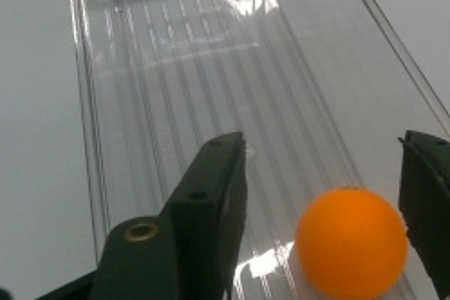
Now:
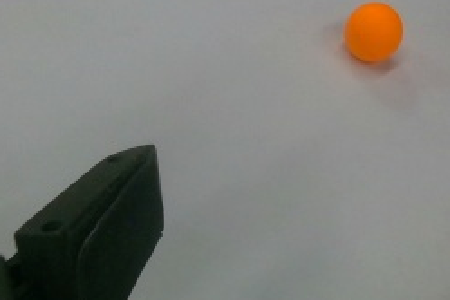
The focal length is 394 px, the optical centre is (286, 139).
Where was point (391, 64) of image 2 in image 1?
out of view
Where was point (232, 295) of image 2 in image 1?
out of view
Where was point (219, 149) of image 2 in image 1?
out of view
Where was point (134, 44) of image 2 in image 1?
out of view
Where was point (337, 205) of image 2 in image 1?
out of view
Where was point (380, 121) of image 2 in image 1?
out of view
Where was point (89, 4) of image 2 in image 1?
out of view
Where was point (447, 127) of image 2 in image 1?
out of view
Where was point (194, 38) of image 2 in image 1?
out of view
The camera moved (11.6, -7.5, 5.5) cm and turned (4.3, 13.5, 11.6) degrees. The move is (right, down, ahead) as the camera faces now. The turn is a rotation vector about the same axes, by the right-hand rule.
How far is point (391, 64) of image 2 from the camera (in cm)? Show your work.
In image 1: out of view, so can't triangulate
Depth ≈ 28.6 cm
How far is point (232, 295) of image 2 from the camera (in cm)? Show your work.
In image 1: out of view, so can't triangulate
Depth ≈ 17.6 cm
